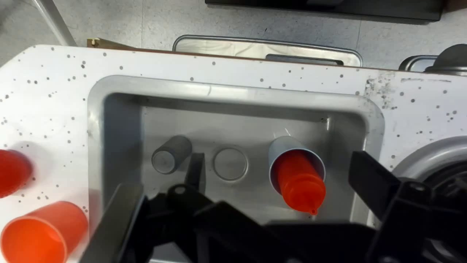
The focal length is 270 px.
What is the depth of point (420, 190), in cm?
11.2
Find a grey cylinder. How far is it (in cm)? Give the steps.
Pixel: (172, 152)
Opposite edges: (162, 145), (181, 163)
Size in the image = sqrt((181 - 162)**2 + (163 - 145)**2) = 26 px
Actual size ~ 2.6 cm
Distance = focal length * actual size / size in the image = 270 * 2.6 / 26 = 27.0 cm
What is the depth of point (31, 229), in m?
0.239
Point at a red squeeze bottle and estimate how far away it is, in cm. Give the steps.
Pixel: (300, 182)
Opposite edges: (281, 195), (317, 173)
Size in the image = sqrt((317 - 281)**2 + (195 - 173)**2) = 42 px
Actual size ~ 3.4 cm
Distance = focal length * actual size / size in the image = 270 * 3.4 / 42 = 21.9 cm
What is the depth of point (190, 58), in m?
0.224
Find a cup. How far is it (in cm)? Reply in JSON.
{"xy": [41, 236], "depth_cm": 25.0}
